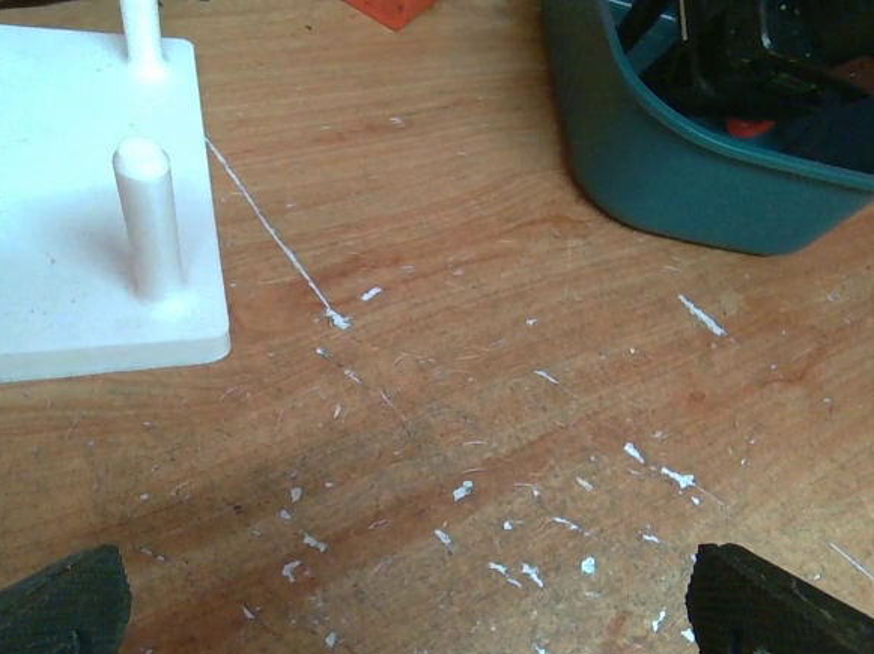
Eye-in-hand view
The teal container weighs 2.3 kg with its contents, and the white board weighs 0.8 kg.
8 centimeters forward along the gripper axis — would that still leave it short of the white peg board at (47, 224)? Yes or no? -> Yes.
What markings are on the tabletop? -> It has wood grain with many white scratches and chipped spots.
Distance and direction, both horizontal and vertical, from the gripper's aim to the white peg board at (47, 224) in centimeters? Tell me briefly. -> Just 12.2 centimeters to the left and 3.1 centimeters up.
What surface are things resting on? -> A worn wooden tabletop
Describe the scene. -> A white board with upright pegs sits at the left of a scuffed wooden surface, and a teal container holding dark items is at the upper right. Part of a red-orange object shows at the top edge. Two dark gripper fingers reach in from the bottom corners.
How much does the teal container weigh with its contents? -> 2.3 kg
